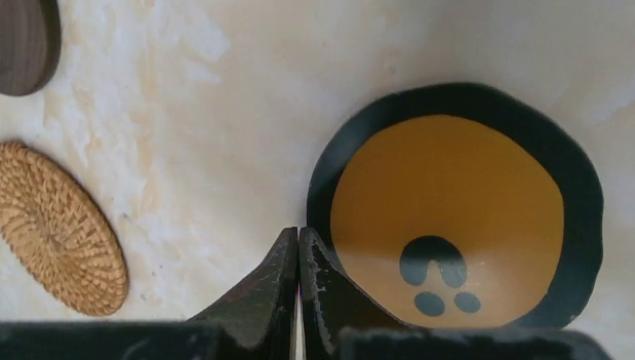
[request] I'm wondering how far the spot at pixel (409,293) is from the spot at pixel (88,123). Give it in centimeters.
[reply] 14.6 cm
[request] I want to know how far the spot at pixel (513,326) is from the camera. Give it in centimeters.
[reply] 13.2 cm
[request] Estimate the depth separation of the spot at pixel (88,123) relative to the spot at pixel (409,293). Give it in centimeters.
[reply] 4.1 cm
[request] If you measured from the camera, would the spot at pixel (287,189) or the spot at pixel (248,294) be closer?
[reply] The spot at pixel (248,294)
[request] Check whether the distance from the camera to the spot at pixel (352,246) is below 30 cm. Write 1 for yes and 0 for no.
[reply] 1
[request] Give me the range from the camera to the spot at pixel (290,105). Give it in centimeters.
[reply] 13.4 cm
